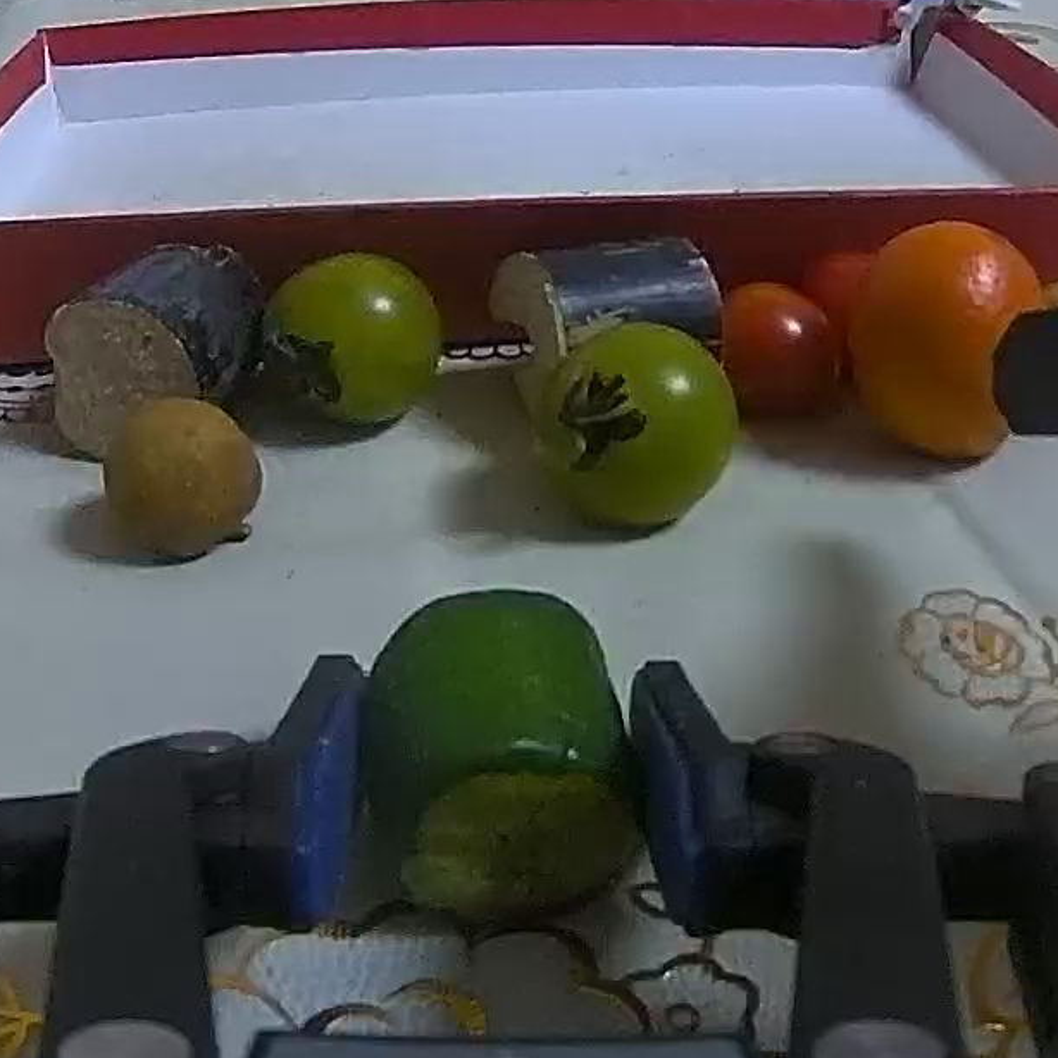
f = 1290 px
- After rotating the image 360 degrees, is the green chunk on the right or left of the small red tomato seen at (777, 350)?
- left
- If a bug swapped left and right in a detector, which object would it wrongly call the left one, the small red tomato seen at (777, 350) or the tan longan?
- the small red tomato
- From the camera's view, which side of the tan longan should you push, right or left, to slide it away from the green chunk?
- right
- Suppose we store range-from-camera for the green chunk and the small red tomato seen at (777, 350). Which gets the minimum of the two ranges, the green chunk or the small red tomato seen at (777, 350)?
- the green chunk
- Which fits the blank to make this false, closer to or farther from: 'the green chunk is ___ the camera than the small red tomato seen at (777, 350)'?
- farther from
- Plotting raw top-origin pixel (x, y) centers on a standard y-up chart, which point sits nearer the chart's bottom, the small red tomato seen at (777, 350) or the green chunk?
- the small red tomato
